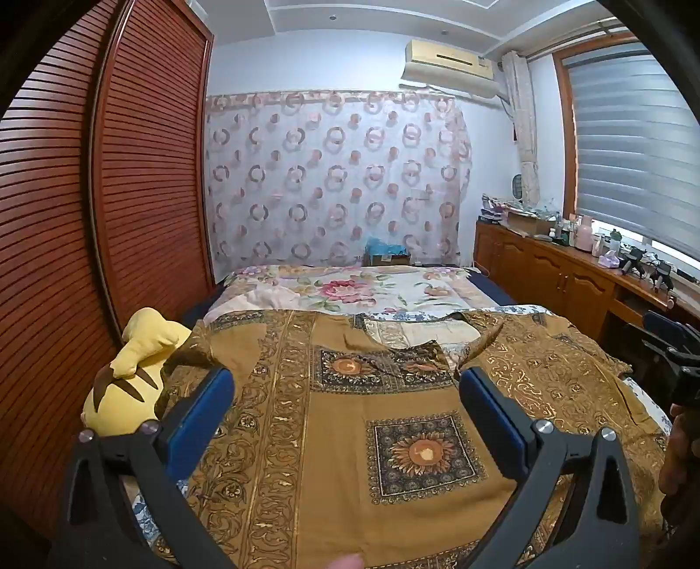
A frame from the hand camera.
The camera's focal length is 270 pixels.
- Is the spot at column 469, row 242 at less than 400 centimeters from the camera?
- yes
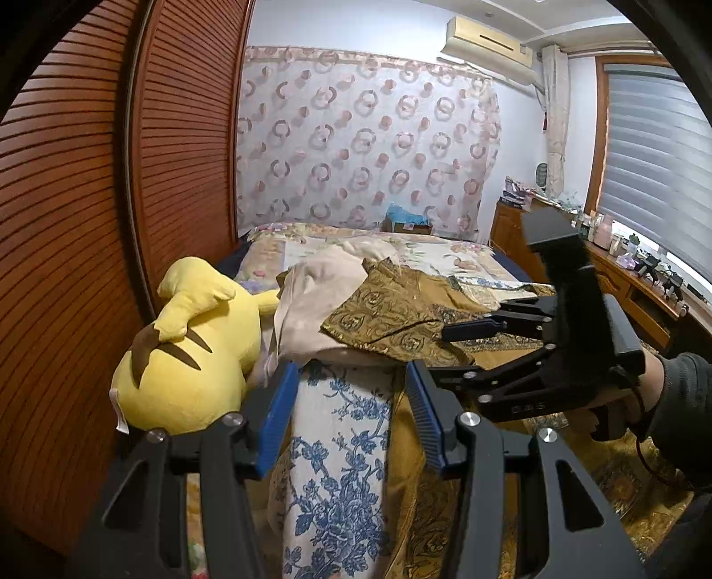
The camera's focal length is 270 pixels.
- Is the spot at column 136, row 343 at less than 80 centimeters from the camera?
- yes
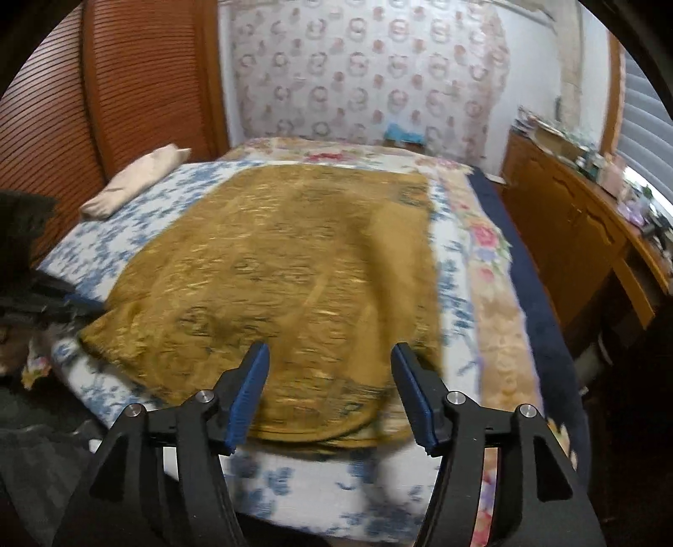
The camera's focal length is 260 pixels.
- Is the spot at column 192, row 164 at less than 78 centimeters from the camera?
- yes
